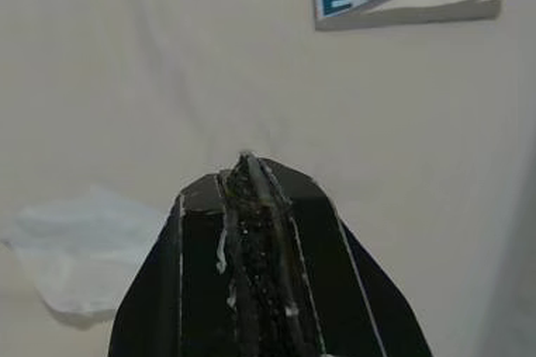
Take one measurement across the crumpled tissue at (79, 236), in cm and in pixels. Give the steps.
Physical size ≈ 8.6 cm
Opposite edges: (43, 301), (105, 190)
Size in the image = √((105 − 43)² + (301 − 190)²) = 127 px
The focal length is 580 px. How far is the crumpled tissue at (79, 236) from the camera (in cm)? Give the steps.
Depth = focal length × physical size / size in the image = 580 × 8.6 / 127 = 39.3 cm
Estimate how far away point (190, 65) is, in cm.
48.3
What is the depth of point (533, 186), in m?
0.37
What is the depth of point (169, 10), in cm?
53.4
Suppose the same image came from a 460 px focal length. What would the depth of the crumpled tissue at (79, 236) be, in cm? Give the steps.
Depth = focal length × physical size / size in the image = 460 × 8.6 / 127 = 31.1 cm
